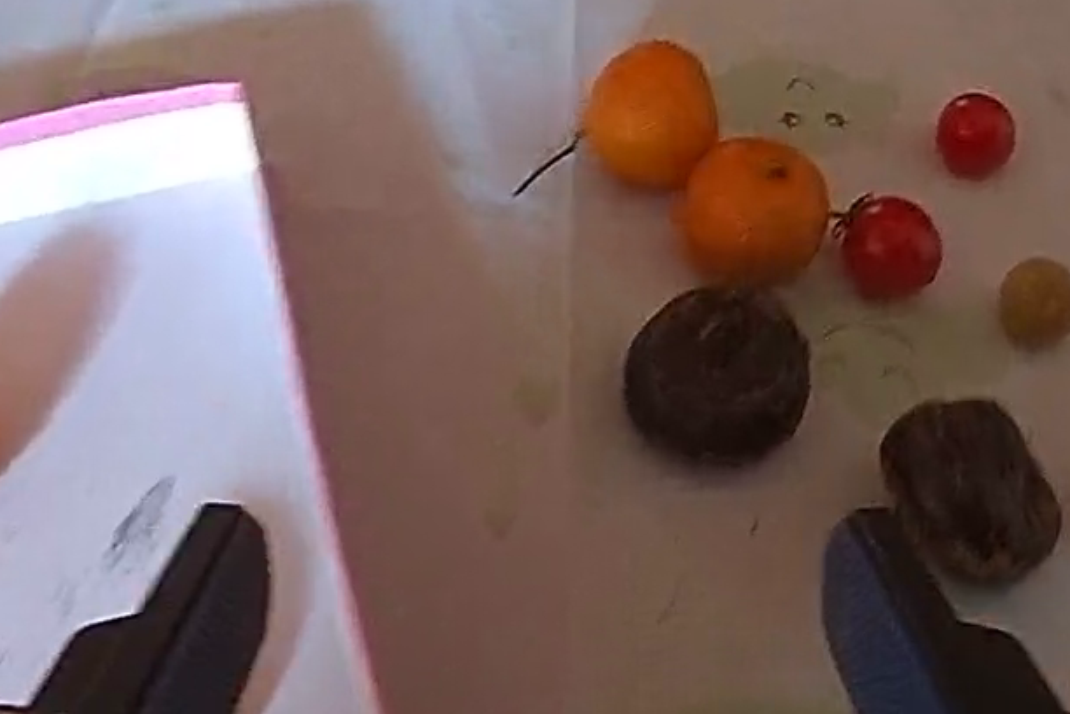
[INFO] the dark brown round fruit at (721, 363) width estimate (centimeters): 4.2
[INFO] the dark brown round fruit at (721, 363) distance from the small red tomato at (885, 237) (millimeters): 68
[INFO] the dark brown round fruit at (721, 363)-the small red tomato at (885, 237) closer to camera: dark brown round fruit
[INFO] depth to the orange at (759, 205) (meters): 0.265
